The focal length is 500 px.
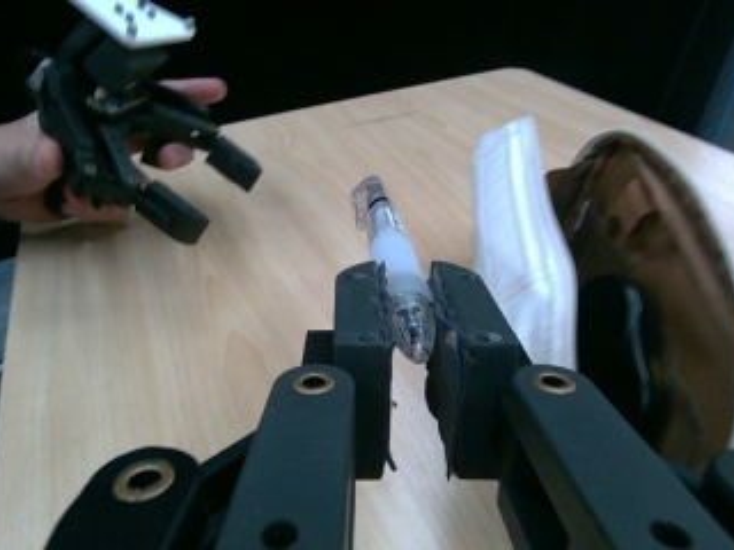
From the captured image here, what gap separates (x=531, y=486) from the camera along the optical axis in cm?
6.9

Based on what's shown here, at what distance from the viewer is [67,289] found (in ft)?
1.109

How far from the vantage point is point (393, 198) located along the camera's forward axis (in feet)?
1.357

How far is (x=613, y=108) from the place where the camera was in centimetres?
54.4

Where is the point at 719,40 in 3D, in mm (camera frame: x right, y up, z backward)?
(814, 544, -1149)

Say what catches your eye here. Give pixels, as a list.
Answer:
- pen (391, 262)

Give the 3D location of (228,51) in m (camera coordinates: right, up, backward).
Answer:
(-0.281, 0.453, -1.004)

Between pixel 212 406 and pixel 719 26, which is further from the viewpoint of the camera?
pixel 719 26

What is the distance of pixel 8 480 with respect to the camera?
0.756 ft

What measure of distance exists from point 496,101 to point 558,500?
57.9 cm

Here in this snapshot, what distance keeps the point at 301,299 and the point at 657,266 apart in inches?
7.85

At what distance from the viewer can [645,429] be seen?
189 millimetres

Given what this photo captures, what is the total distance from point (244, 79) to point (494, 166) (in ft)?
3.103

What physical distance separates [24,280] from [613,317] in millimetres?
373

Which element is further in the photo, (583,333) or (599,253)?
(599,253)

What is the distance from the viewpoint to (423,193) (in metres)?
0.418

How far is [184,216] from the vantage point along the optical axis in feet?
0.931

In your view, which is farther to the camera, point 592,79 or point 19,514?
point 592,79
